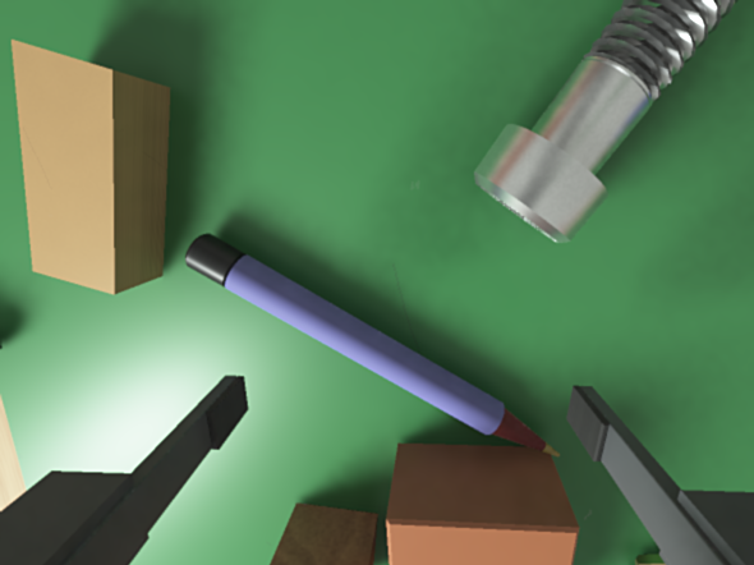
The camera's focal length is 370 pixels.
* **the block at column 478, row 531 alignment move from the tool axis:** 2 cm to the right / 4 cm down
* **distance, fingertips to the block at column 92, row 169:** 10 cm
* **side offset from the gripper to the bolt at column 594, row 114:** 4 cm to the right
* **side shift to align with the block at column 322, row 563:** 3 cm to the left
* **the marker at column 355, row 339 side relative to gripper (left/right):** Left
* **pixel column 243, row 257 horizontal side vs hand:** Left
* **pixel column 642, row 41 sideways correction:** 5 cm to the right
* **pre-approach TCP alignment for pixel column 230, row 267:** 6 cm to the left / 3 cm up
